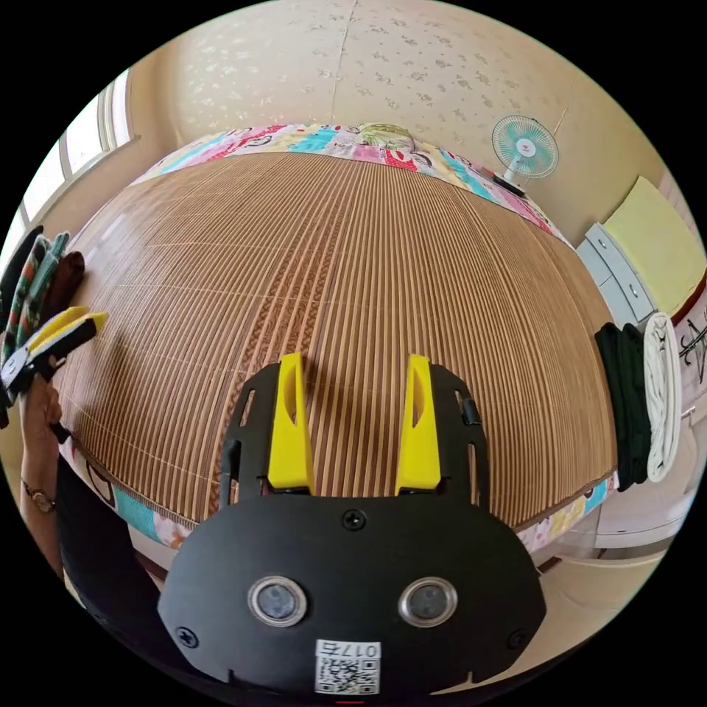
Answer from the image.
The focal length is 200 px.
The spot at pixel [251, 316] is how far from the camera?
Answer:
The spot at pixel [251, 316] sits about 15.9 cm away.
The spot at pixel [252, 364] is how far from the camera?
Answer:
The spot at pixel [252, 364] sits about 14.3 cm away.
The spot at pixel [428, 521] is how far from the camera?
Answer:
The spot at pixel [428, 521] sits about 4.3 cm away.
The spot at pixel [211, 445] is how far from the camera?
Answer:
The spot at pixel [211, 445] sits about 11.5 cm away.
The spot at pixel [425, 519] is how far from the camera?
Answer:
The spot at pixel [425, 519] sits about 4.3 cm away.
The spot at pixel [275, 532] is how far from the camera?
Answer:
The spot at pixel [275, 532] sits about 4.0 cm away.
